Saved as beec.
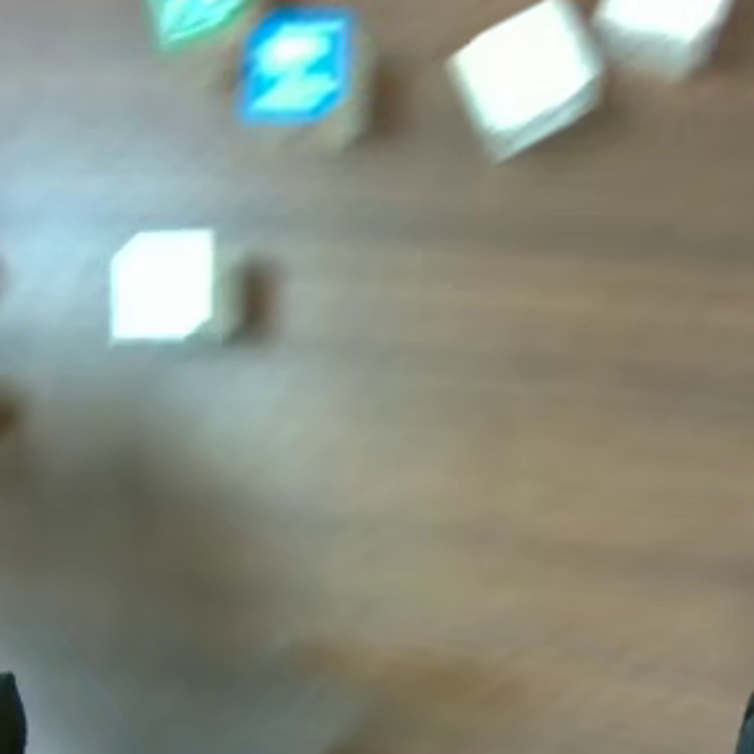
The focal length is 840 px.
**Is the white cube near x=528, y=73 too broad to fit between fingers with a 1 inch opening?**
Yes.

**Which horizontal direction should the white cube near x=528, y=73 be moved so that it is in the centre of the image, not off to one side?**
Left.

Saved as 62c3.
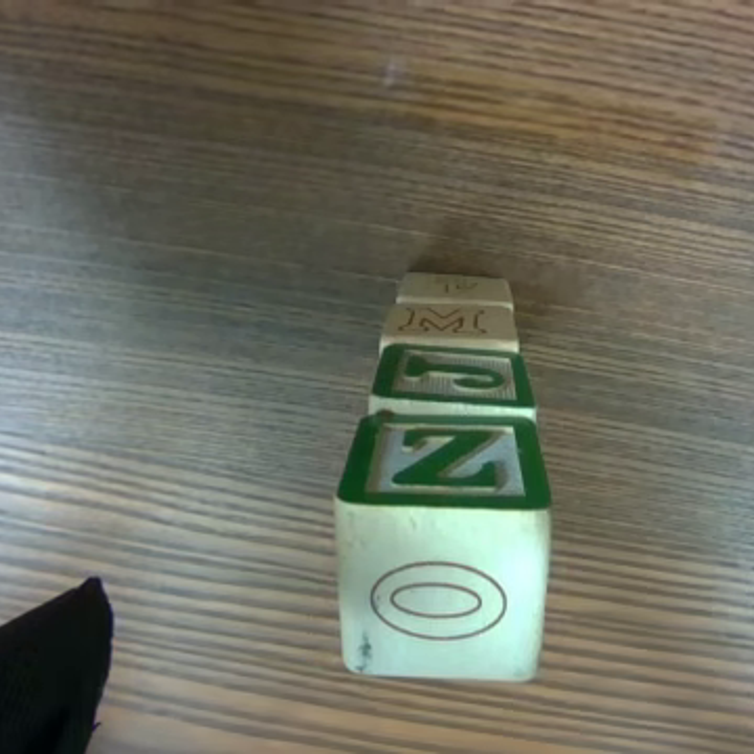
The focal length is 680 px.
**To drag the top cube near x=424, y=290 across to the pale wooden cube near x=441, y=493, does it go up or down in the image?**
Down.

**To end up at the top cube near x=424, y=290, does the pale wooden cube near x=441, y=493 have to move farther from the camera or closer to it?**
Farther.

